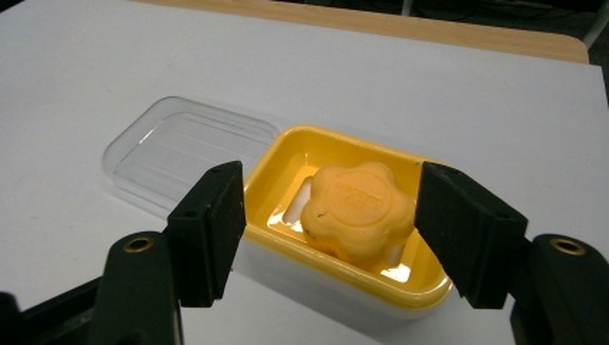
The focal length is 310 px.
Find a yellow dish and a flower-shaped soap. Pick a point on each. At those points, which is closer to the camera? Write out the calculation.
Yellow dish: pixel (303, 140), depth ~ 22.7 cm
Flower-shaped soap: pixel (358, 212), depth ~ 16.7 cm
Depths: 16.7 < 22.7
Answer: flower-shaped soap
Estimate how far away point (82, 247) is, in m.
0.22
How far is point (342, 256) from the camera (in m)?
0.17
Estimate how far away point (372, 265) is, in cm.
17.0
